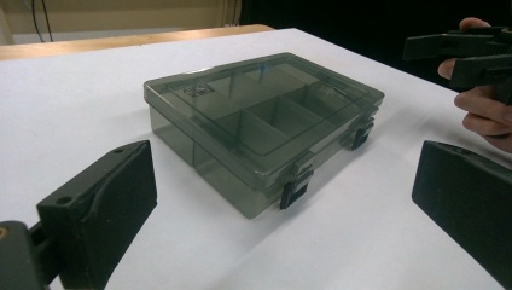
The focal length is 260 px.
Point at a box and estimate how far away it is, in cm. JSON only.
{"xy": [260, 121], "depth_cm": 20.1}
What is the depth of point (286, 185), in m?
0.175
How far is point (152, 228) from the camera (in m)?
0.161
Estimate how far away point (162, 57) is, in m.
0.366
